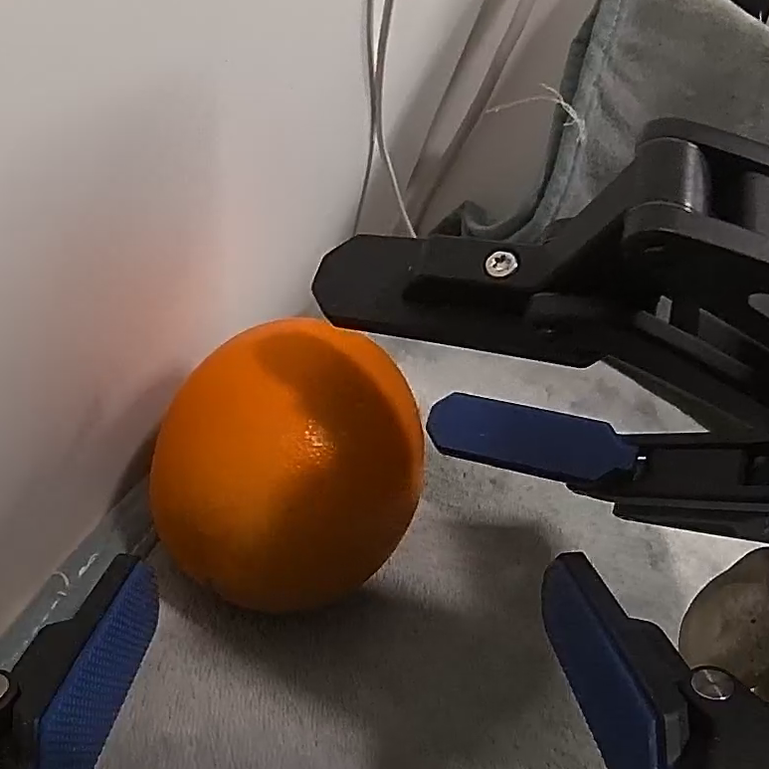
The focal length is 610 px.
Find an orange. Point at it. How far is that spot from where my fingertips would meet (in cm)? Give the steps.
Where the fingertips would meet: pixel (350, 557), depth ~ 13.1 cm
Orange: pixel (289, 453), depth ~ 12.1 cm
Ahead = object depth - fingertip depth = 12.1 - 13.1 = -1.0 cm
Right of the fingertips ~ -1.2 cm
Down from the fingertips ~ -2.4 cm
Straight-line distance = sqrt(ahead**2 + right**2 + down**2) = sqrt((-1.0)**2 + (-1.2)**2 + (-2.4)**2) = 2.9 cm
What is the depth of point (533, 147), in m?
0.250
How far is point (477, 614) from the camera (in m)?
0.161
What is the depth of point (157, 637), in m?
0.128
